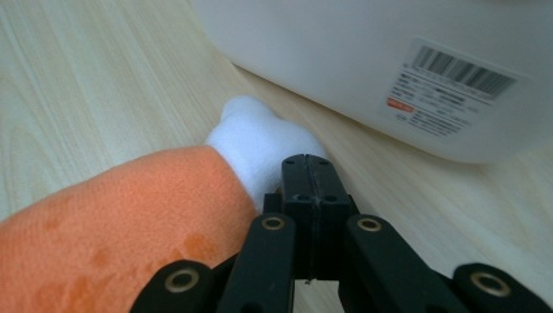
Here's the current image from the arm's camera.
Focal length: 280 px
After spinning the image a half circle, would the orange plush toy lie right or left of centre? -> right
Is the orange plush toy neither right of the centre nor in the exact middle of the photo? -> yes
